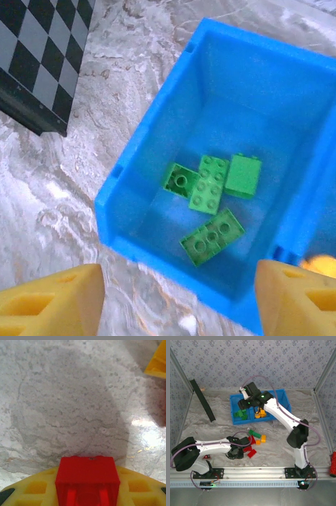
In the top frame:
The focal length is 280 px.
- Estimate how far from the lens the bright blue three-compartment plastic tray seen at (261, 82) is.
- 30 centimeters
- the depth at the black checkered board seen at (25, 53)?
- 30 centimeters
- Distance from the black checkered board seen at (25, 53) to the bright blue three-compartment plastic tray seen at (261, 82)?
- 26 centimeters
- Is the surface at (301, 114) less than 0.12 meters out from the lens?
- no
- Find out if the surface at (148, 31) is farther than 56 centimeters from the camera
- no
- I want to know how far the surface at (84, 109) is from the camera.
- 40 centimeters
